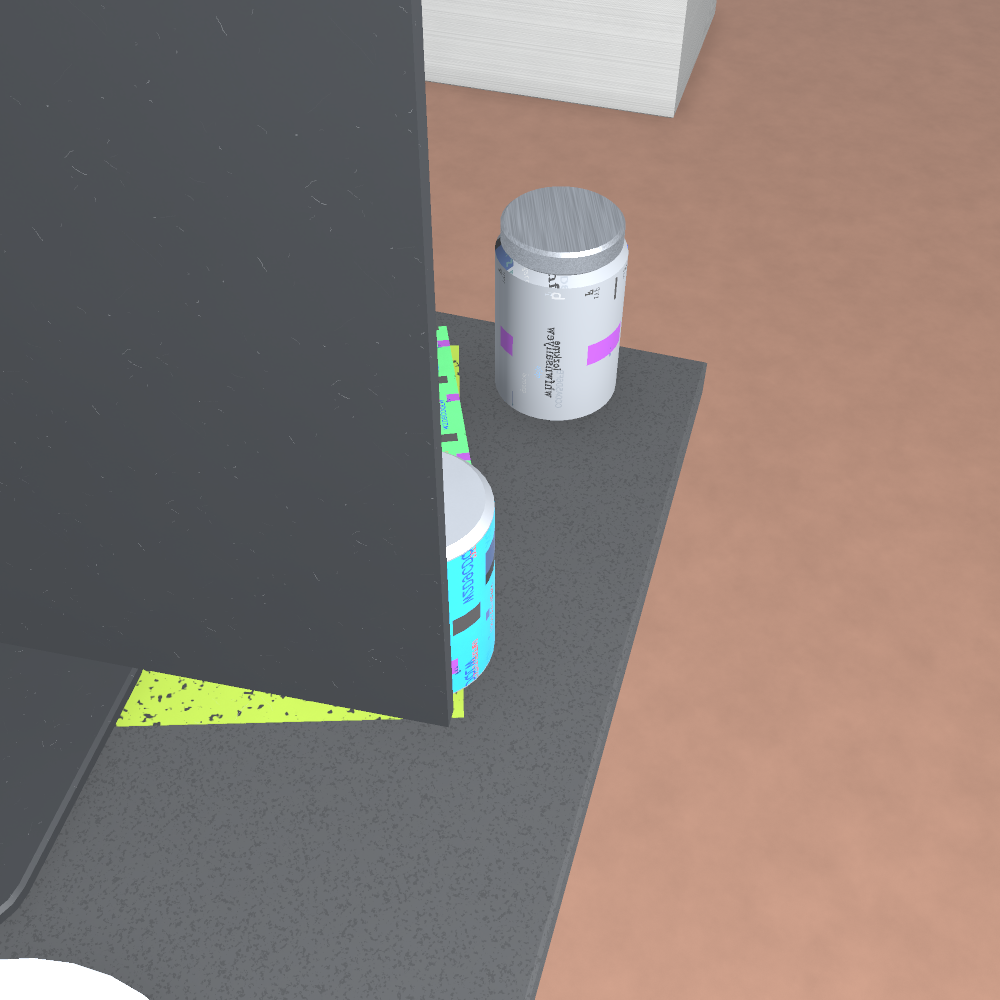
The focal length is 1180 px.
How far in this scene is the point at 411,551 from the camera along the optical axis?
14.96 inches

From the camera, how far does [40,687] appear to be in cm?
58.3

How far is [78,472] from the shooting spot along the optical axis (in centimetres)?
38.8

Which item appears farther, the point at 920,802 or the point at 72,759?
the point at 920,802

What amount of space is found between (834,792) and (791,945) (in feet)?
0.618

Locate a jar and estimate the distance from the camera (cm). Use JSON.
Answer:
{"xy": [559, 302], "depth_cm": 65.9}

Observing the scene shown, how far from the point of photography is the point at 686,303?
1.915 m

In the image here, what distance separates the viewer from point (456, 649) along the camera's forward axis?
56.4cm

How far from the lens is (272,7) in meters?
0.256

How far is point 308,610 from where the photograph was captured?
41.6 cm

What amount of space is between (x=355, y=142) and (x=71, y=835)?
15.35 inches

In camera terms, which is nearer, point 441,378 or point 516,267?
point 516,267

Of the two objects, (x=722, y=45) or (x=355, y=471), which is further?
(x=722, y=45)

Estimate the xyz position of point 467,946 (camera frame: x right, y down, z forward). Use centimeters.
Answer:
(-1.4, 19.1, 50.5)

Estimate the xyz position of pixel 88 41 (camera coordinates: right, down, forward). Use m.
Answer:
(-0.095, -0.106, 0.272)

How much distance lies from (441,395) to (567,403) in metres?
0.076

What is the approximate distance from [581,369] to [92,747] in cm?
33.9

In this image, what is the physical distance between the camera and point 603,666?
605 mm
